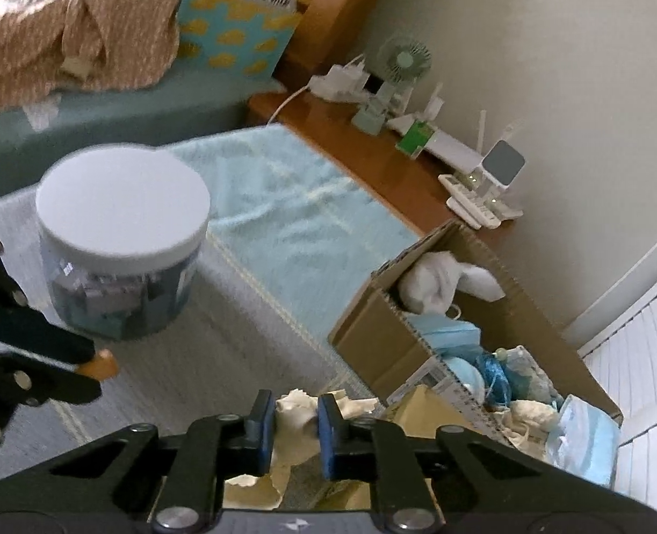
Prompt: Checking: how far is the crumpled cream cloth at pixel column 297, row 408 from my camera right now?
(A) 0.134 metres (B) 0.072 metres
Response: A

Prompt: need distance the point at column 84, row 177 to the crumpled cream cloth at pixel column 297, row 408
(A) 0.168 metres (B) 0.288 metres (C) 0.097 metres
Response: A

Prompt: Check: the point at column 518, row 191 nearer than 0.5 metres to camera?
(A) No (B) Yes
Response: A

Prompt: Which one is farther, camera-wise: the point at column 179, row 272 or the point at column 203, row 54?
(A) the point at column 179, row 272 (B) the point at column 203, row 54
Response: B

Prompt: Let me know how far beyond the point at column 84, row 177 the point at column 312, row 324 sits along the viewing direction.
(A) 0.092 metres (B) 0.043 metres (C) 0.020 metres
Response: A

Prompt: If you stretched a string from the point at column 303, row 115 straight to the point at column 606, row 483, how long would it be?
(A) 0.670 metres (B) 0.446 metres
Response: A

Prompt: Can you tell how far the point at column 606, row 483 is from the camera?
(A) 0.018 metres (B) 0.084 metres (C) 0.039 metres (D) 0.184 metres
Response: D

